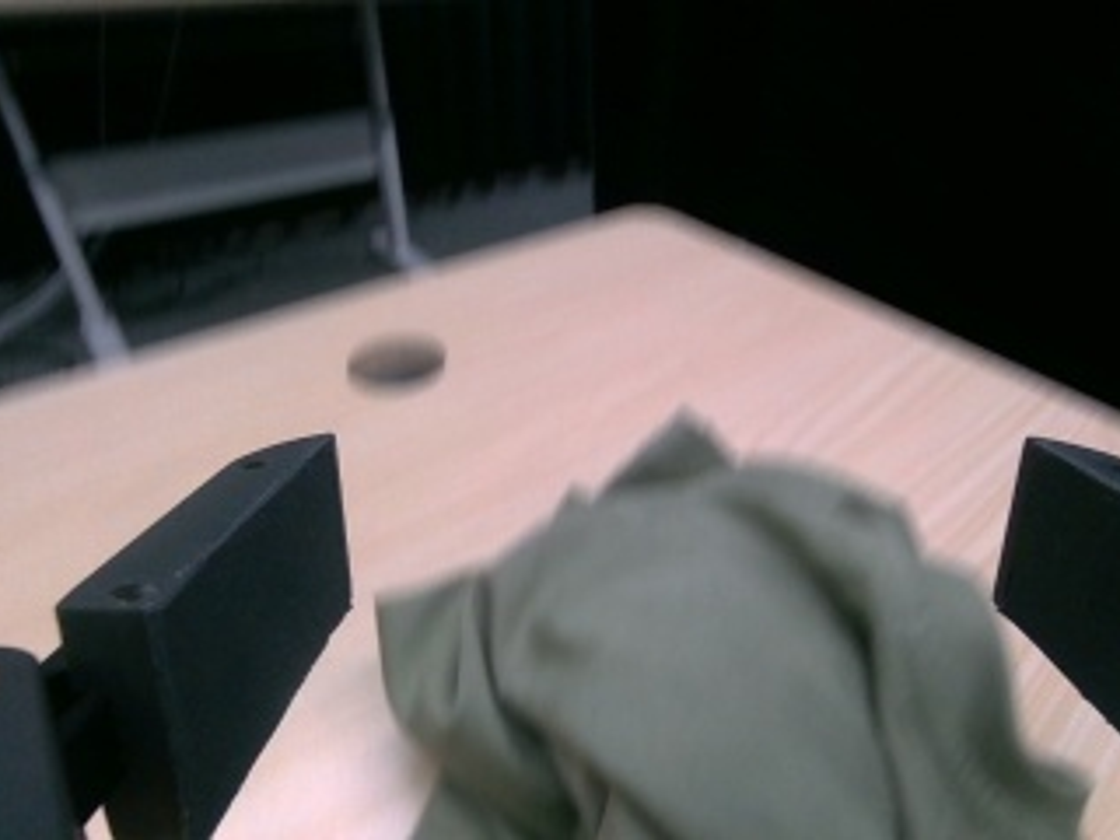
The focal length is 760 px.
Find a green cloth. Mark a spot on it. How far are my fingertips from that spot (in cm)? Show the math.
Where the fingertips would meet: pixel (670, 470), depth ≈ 11.4 cm
Green cloth: pixel (712, 673), depth ≈ 16.9 cm
Forward = object depth − fingertip depth = 16.9 − 11.4 = 5.5 cm
Right of the fingertips ≈ 1.4 cm
Down from the fingertips ≈ 4.9 cm
Total distance = √(forward² + right² + down²) = √(5.5² + 1.4² + 4.9²) = 7.5 cm
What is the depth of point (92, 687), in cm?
6.0
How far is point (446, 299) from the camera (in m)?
0.446
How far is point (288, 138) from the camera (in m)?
1.839
